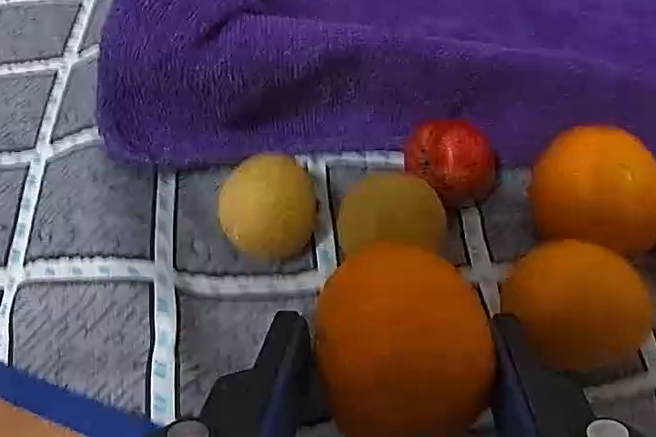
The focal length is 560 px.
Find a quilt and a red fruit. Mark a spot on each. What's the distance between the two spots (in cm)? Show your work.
Quilt: at (59, 65), depth ≈ 15.6 cm
Red fruit: at (450, 156), depth ≈ 14.4 cm
Gap across the image ≈ 12.8 cm
Depth gap = 15.6 - 14.4 = 1.2 cm
Straight-line distance = sqrt(gap across the image^2 + depth gap^2) = sqrt(12.8^2 + 1.2^2) = 12.9 cm
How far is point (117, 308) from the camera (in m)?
0.114
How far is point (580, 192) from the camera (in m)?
0.139
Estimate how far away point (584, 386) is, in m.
0.130
